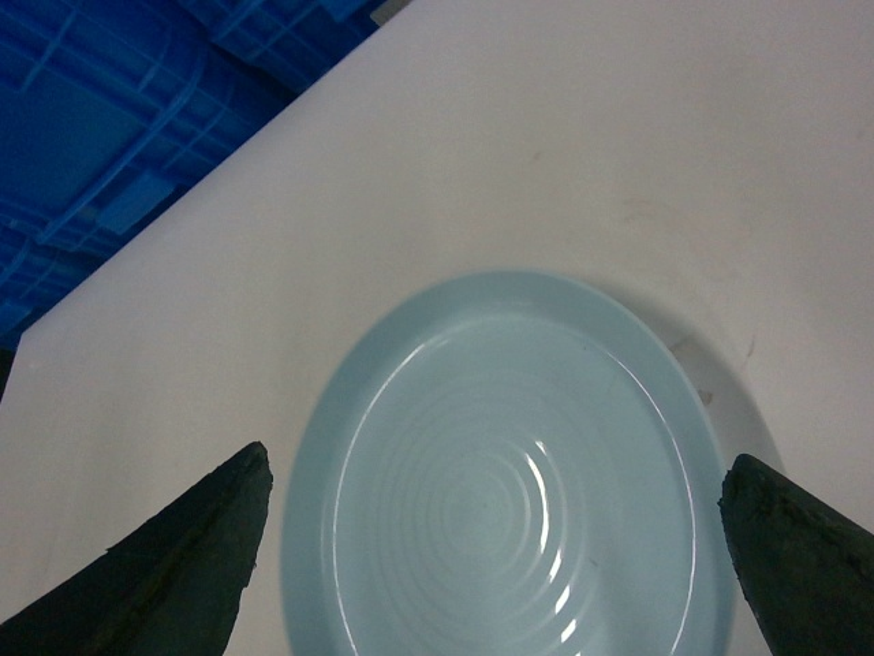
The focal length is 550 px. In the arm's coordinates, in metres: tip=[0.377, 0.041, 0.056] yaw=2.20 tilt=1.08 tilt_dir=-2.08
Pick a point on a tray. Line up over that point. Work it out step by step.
Tray: at (505, 479)
Spot straight below the gripper: (660, 511)
Gap right in the picture ~ -0.054 m
Gap up in the picture ~ 0.014 m
Picture right, in the arm's axes = (cos(yaw), sin(yaw)) = (cos(2.20), sin(2.20)) = (-0.589, 0.808)
Picture up, in the arm's axes = (-sin(yaw), cos(yaw)) = (-0.808, -0.589)
Move = gap right * picture right + gap up * picture up = -0.054 * (-0.589, 0.808) + 0.014 * (-0.808, -0.589) = (0.020, -0.052) m
Target = tip + move = (0.377, 0.041) + (0.020, -0.052) = (0.397, -0.011) m
Distance to move = sqrt(0.020**2 + (-0.052)**2) = 0.056 m
Lined up before moving (within 0.02 m)? 0.056 >= 0.02, so no
